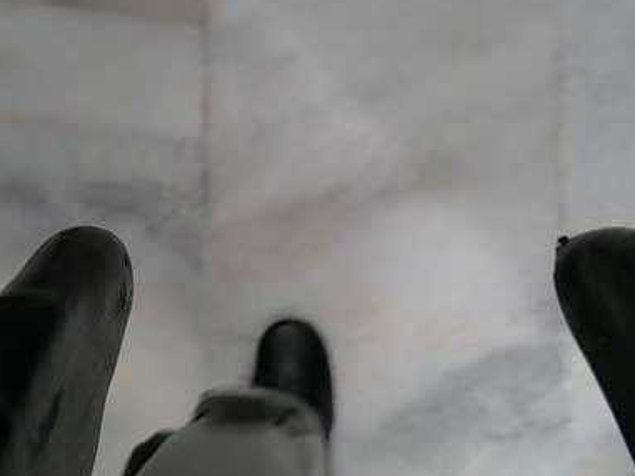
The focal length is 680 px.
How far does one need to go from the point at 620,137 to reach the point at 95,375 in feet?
2.001

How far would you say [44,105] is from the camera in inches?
24.25

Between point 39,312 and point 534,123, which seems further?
point 534,123

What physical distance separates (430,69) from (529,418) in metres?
0.321

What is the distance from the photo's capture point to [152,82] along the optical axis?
612 millimetres

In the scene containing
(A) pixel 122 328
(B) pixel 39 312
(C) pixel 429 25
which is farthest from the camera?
(C) pixel 429 25

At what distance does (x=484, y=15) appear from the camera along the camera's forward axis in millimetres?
605

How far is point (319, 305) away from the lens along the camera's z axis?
24.35 inches

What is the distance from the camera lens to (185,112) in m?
0.612

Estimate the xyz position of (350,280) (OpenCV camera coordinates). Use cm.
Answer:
(2.8, 3.8, 61.7)

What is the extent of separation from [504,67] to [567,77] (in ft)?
0.180

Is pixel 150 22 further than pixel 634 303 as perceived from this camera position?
Yes

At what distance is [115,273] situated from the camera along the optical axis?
0.096 metres

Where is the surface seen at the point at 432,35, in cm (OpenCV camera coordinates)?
(10.1, -18.2, 60.6)

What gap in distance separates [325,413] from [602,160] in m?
0.328

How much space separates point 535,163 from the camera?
0.613m

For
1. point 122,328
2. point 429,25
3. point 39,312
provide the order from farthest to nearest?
point 429,25 > point 122,328 > point 39,312

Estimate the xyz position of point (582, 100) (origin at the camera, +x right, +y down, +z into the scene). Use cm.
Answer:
(23.0, -12.1, 61.1)

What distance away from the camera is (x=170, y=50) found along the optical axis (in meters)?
0.610

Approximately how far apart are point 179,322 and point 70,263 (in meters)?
0.552

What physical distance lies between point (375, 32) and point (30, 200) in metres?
0.362

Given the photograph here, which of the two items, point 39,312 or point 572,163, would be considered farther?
point 572,163

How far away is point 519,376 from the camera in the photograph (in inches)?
24.57
